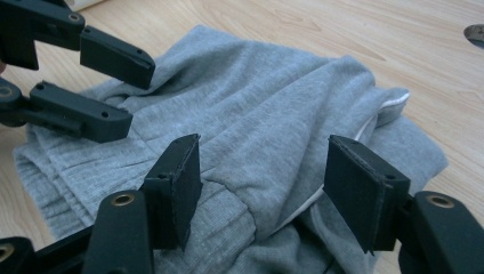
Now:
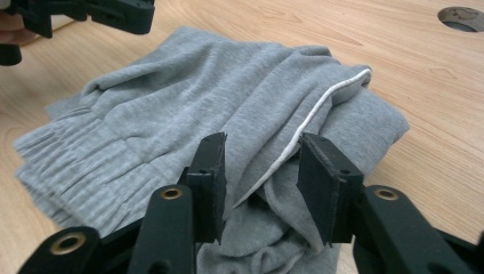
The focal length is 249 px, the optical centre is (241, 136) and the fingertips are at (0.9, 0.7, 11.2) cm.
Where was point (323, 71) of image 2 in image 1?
[362, 88]
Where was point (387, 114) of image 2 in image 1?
[428, 148]
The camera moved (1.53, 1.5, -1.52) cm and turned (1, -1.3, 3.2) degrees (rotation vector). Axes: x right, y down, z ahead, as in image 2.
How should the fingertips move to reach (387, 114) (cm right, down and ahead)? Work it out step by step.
Same point in image 1: (428, 148)
Lens distortion: small
With the camera's turn undone = (428, 148) rotated by (-1, 1.3, -3.2) degrees = (438, 142)
Parallax in x = 438 - 387 = 51 px
Pixels from centre = 438 - 241 = 197 px
Depth = (focal length · move right - pixels from centre · move ahead) / parallax = (249 · 1.53 - 197 · (-1.52)) / 51 = (380.97 - (-299.44)) / 51 = 680.41 / 51 = 13.3 cm
Right of the camera = (x - centre x) · depth / focal length = (387 - 241) · 13.3 / 249 = 7.8 cm
Down from the camera = (y - centre y) · depth / focal length = (114 - 136) · 13.3 / 249 = -1.2 cm
Offset = (right, down, depth) - fingertips = (7.8, -1.2, 13.3) - (0.9, 0.7, 11.2) = (6.9, -1.9, 2.1) cm
Between the fingers? no
